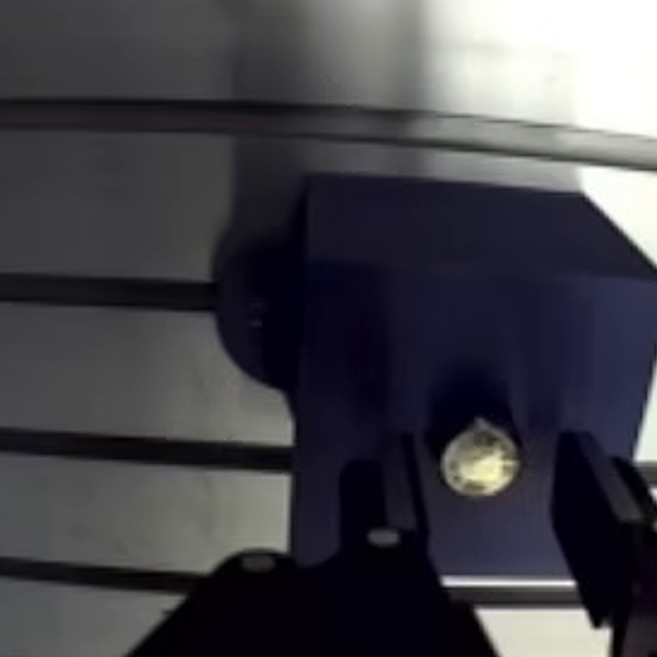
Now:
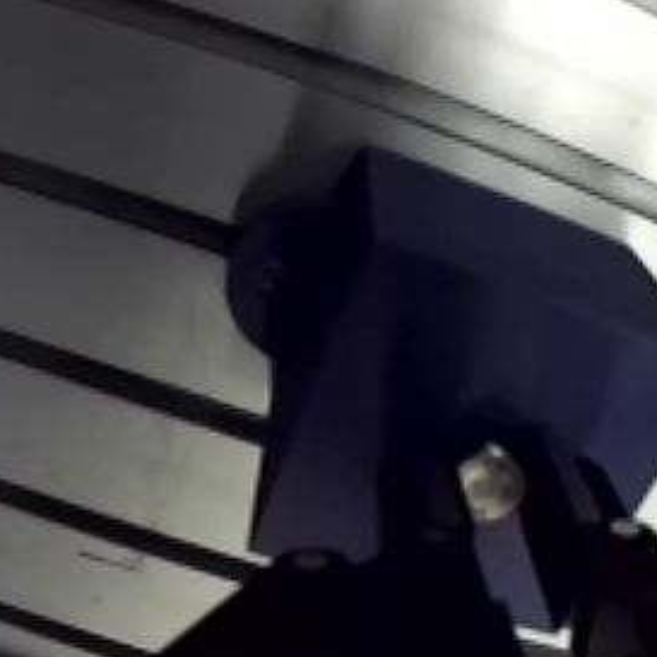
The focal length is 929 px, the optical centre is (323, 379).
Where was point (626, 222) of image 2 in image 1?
[580, 174]
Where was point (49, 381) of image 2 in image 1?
[88, 465]
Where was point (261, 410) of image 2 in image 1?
[287, 441]
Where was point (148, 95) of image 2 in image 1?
[95, 186]
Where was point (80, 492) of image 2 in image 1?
[146, 557]
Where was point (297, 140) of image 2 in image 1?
[242, 189]
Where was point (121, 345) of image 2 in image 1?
[142, 416]
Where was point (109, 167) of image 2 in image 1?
[81, 261]
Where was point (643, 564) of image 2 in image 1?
on the gripper
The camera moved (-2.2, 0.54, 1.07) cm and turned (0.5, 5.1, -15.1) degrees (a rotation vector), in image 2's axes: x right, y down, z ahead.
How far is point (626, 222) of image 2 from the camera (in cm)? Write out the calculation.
In image 1: (580, 174)
Lens distortion: too large to triangulate
Depth by eye ≈ 23.1 cm
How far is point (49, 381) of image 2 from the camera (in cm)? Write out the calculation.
In image 1: (88, 465)
Lens distortion: too large to triangulate
Depth by eye ≈ 25.6 cm
